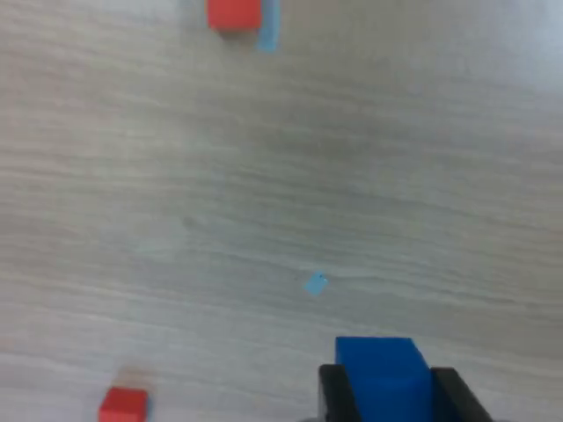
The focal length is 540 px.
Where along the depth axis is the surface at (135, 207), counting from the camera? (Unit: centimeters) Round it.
32 cm.

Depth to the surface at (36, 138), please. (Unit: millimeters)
307 mm.

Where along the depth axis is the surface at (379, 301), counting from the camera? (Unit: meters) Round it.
0.34 m.

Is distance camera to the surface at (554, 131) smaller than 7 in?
Nope.

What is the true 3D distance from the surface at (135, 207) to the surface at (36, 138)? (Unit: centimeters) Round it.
7 cm.

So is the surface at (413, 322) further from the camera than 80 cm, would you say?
Nope.

